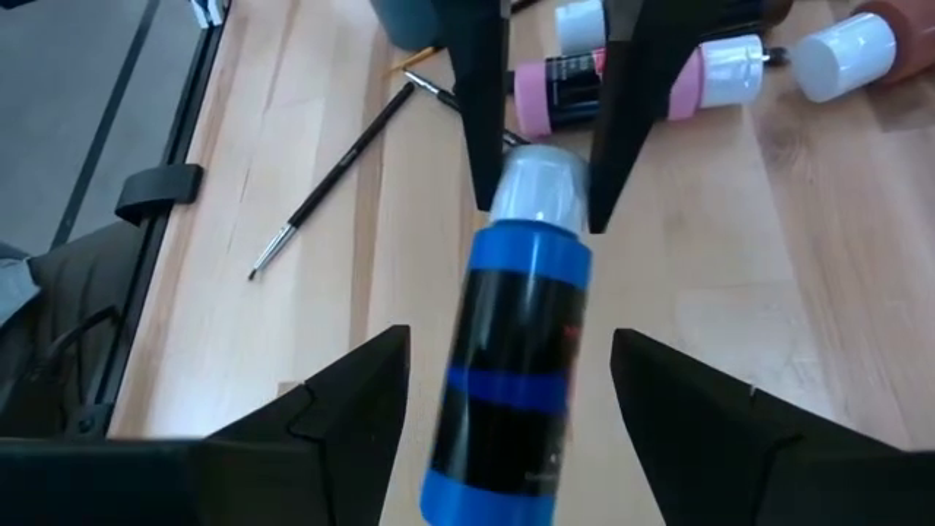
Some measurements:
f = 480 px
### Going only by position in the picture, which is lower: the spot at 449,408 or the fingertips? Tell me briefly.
The spot at 449,408 is lower in the picture.

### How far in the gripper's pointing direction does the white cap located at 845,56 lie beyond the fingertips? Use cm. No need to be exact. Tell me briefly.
Something like 10 cm.

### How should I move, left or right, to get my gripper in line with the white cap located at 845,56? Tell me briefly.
Hmm, right.

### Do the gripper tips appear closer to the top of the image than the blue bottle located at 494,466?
Yes.

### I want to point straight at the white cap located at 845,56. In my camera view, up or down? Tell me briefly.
Needs to go up.

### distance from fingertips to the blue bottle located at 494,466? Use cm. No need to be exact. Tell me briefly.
The blue bottle located at 494,466 is 3 cm away.

